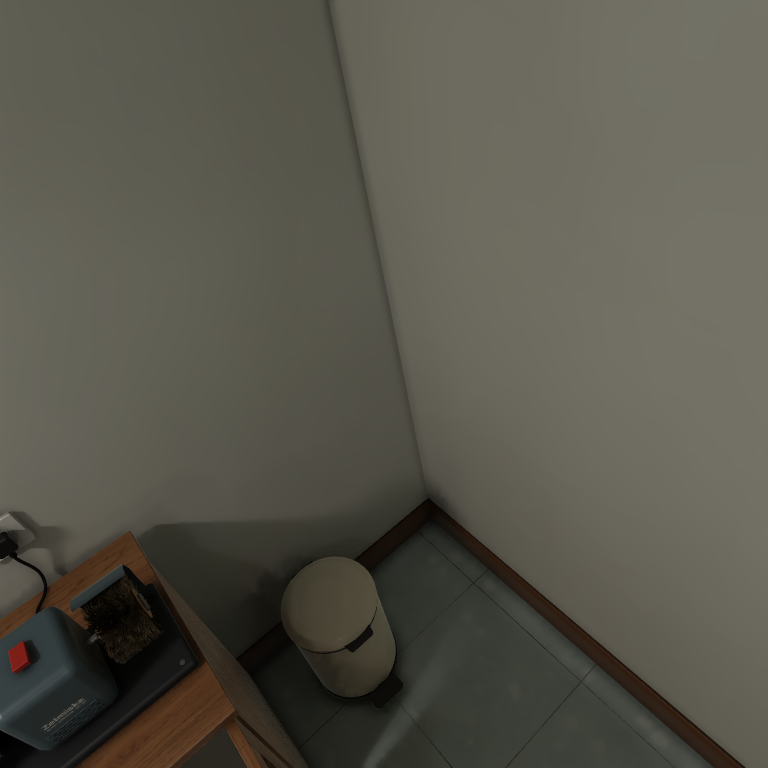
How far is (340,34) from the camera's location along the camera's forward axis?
1.016 metres

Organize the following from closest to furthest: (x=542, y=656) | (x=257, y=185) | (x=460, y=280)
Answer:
(x=257, y=185), (x=460, y=280), (x=542, y=656)

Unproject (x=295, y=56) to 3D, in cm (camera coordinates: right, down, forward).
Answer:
(-15.0, -55.3, 100.0)

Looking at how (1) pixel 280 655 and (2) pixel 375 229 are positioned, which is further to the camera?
(1) pixel 280 655

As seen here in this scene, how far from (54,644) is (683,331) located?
3.302 ft

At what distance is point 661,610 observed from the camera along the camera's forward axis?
48.77 inches

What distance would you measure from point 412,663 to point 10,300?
1399mm

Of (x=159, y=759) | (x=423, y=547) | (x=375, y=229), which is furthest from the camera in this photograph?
(x=423, y=547)

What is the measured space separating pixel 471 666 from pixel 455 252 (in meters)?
1.198

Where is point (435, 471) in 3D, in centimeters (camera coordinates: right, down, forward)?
(15.7, 26.7, 180.3)

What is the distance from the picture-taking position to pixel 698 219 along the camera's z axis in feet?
2.287

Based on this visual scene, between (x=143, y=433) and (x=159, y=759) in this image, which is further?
(x=143, y=433)

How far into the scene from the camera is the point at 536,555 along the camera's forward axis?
1.571 meters

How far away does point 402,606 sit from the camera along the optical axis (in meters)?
1.836

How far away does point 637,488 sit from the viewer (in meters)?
1.073

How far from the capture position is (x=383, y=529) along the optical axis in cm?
189.7

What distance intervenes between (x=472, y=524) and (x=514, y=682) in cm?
44.0

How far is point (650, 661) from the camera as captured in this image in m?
1.402

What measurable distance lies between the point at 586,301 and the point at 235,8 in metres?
0.701

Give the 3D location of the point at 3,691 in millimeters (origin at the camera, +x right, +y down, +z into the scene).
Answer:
(-538, 435, 837)

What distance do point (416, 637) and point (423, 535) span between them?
343 mm

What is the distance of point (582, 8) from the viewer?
26.20 inches

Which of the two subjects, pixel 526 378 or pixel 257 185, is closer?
pixel 257 185
